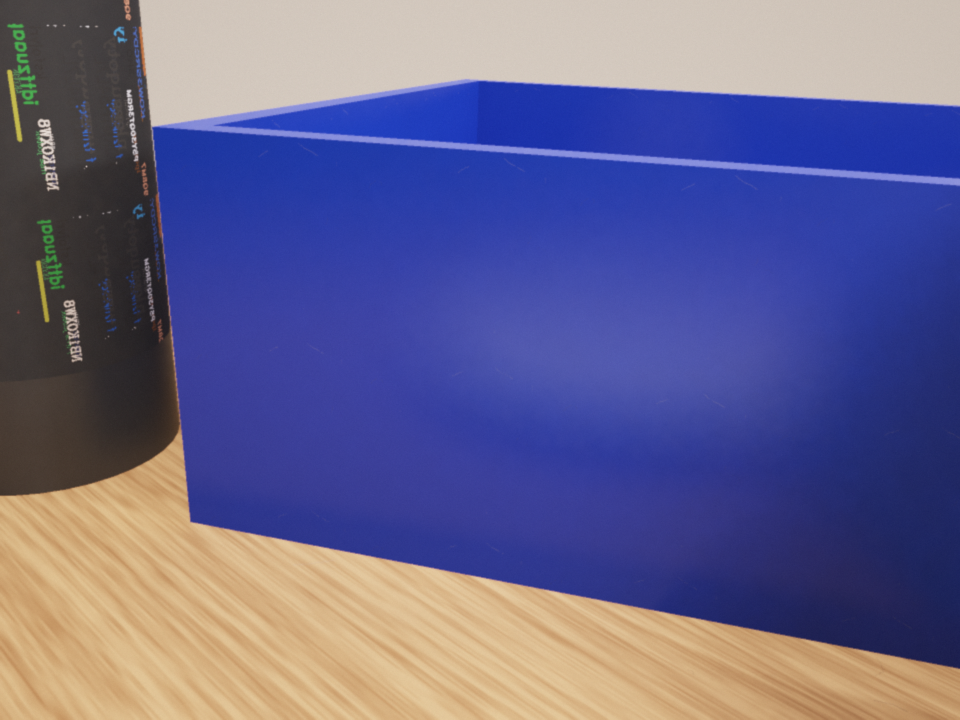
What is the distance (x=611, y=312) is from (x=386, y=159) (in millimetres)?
67

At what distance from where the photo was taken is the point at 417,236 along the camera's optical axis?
0.22 metres

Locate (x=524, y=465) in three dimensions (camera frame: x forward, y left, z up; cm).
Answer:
(23.1, -1.2, -2.8)

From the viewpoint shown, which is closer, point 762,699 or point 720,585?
point 762,699

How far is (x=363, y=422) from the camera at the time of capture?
240 millimetres

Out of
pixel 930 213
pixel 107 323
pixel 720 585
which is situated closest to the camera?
pixel 930 213

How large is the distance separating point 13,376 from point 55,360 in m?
0.01

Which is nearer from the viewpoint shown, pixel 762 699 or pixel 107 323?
pixel 762 699

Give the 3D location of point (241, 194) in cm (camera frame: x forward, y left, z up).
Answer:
(22.6, 6.3, 4.3)

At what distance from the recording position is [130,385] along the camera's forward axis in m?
0.29

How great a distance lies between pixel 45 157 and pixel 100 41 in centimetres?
3.8

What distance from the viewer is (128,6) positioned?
0.872ft

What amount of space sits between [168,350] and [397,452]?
0.391 ft

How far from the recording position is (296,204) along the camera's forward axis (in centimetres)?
22.3

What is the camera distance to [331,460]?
0.811 feet

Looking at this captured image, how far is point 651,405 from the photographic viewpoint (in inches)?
8.51

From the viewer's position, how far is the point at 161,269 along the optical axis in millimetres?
303

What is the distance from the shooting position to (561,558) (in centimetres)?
23.8

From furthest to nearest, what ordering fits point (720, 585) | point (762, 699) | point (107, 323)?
point (107, 323)
point (720, 585)
point (762, 699)

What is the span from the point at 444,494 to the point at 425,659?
46mm

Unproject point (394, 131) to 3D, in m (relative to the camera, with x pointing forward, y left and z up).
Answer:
(0.367, 0.036, 0.097)

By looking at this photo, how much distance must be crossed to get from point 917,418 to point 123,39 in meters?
0.25
